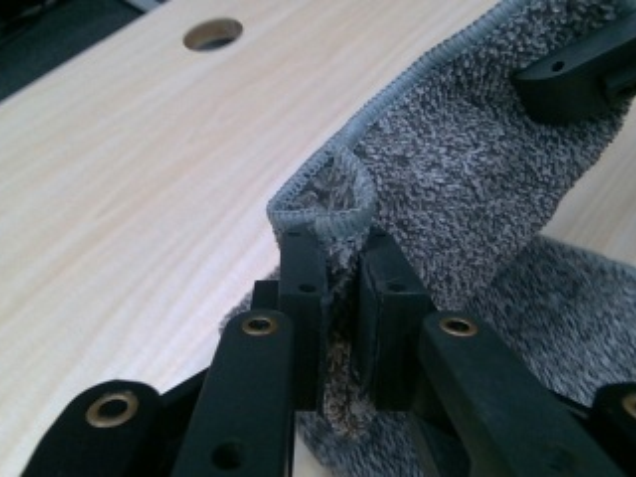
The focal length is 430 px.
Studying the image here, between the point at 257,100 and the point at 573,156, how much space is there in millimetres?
216

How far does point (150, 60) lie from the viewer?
0.334 metres

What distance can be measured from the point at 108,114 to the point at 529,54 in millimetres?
281

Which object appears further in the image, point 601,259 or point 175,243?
point 175,243

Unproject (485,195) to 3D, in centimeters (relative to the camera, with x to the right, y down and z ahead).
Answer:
(4.1, -1.0, 10.8)

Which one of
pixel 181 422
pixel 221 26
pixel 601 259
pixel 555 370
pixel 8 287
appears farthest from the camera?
pixel 221 26

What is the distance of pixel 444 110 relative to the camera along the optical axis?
106 mm

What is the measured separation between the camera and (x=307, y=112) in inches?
10.90

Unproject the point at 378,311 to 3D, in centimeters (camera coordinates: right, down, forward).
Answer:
(1.0, 1.3, 7.5)

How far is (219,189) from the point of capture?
244 mm

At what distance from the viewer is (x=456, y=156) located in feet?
0.343

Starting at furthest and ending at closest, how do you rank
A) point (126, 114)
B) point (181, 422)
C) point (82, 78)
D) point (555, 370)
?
point (82, 78) > point (126, 114) > point (555, 370) > point (181, 422)

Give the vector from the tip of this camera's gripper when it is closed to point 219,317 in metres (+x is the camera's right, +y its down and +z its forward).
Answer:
(-0.050, 0.030, 0.084)

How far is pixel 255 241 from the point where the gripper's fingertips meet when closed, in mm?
114

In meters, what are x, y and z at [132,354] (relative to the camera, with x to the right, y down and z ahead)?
(-0.084, 0.053, 0.190)

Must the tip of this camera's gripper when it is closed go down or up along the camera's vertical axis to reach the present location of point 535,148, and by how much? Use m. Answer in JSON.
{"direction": "up", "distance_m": 0.029}

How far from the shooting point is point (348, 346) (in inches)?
3.59

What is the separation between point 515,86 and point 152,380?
172 mm

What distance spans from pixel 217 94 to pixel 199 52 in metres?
0.062

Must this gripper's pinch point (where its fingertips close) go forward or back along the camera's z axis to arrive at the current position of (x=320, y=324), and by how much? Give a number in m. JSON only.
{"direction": "back", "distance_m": 0.037}

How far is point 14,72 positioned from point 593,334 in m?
2.021

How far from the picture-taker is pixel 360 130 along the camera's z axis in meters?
0.103

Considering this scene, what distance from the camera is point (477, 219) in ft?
0.354

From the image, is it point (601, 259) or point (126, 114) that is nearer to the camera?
point (601, 259)

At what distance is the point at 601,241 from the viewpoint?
20.4 cm

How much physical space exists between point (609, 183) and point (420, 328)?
0.669 feet

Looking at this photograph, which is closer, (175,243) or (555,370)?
(555,370)
